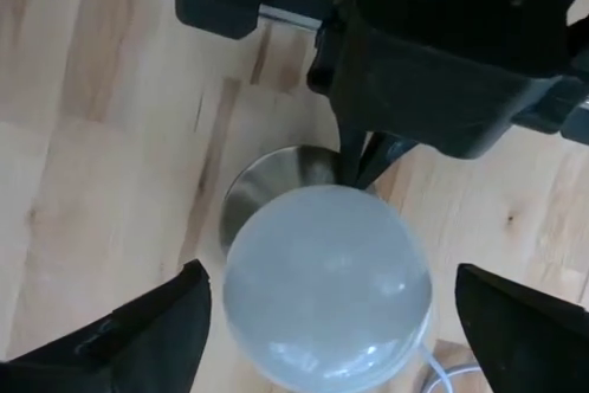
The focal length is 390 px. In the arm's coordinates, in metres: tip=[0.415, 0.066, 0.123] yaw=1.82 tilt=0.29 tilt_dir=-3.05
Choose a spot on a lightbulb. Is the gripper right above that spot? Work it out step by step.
Lightbulb: pixel (327, 294)
Going straight down, the gripper lands at: (335, 281)
Gap right in the image ≈ -0.003 m
Gap up in the image ≈ 0.000 m
Image right, in the arm's axes = (cos(yaw), sin(yaw)) = (cos(1.82), sin(1.82)) = (-0.247, 0.969)
Image up, in the arm's axes = (-sin(yaw), cos(yaw)) = (-0.969, -0.247)
Move = gap right · image right + gap up · image up = -0.003 · (-0.247, 0.969) + 0.000 · (-0.969, -0.247) = (0.001, -0.003) m
New position = tip + move = (0.415, 0.066) + (0.001, -0.003) = (0.416, 0.063) m
Distance to move = √(0.001² + (-0.003)²) = 0.003 m
Lined up (within 0.02 m)? 0.003 < 0.02, so yes
